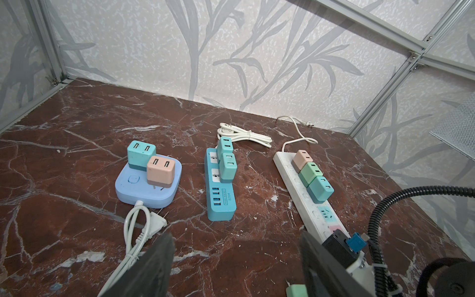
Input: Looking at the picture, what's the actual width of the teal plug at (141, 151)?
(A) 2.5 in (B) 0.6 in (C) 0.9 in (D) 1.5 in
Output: (D)
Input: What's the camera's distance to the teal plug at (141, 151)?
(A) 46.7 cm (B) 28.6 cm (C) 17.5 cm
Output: (B)
